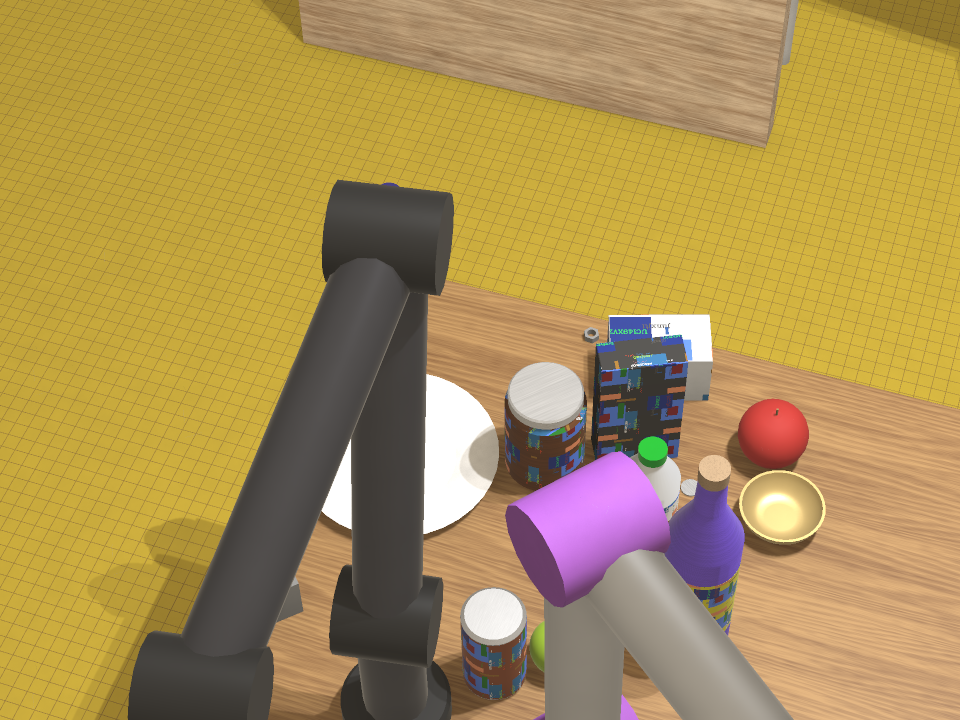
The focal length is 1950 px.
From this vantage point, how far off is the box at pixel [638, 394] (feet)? roughly 6.8 feet
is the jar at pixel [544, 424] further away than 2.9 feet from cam yep
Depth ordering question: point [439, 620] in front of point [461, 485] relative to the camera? yep
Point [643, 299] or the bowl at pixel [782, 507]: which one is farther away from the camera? point [643, 299]
